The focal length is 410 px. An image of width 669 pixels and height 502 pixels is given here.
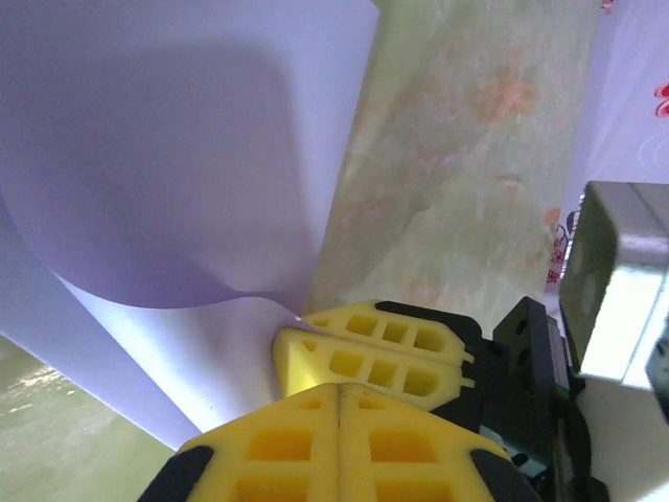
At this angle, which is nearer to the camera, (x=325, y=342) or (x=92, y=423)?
(x=92, y=423)

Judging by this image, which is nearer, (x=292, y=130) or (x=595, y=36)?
(x=292, y=130)

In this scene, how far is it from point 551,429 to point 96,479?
0.125 meters

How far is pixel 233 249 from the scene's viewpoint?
129 millimetres

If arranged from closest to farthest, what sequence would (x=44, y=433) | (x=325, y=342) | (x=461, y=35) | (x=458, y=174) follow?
(x=44, y=433), (x=325, y=342), (x=461, y=35), (x=458, y=174)

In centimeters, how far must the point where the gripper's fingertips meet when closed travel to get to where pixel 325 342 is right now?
4.2

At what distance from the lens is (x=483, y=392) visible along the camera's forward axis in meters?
0.120

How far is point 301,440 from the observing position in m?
0.071

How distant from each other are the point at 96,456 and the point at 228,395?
0.040 metres

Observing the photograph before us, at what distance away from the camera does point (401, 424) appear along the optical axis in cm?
7.1

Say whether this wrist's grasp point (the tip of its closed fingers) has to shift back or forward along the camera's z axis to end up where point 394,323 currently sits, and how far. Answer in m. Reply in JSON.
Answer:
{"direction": "forward", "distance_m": 0.048}

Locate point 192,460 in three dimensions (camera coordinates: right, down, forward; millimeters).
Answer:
(-21, 31, 60)

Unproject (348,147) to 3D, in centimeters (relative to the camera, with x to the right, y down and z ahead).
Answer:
(0.6, -4.1, 16.4)

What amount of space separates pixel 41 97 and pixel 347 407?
8.7cm

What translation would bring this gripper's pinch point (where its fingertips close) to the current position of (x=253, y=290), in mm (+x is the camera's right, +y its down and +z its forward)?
(-28, -16, 43)

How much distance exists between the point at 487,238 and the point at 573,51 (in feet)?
0.878

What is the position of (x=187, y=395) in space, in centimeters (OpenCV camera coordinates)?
(-4.5, 4.4, 12.5)

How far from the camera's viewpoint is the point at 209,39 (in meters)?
0.108

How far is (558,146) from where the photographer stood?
47.1cm

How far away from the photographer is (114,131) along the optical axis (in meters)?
0.094

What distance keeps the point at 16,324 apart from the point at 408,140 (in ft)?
0.553

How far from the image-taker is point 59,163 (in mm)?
87

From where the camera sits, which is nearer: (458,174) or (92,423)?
(92,423)

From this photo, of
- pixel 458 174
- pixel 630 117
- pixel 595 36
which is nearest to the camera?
pixel 458 174

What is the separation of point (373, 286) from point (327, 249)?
4.5 cm

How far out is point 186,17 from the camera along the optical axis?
102 mm

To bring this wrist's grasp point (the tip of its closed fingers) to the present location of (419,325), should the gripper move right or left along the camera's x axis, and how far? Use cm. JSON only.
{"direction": "right", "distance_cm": 2.8}
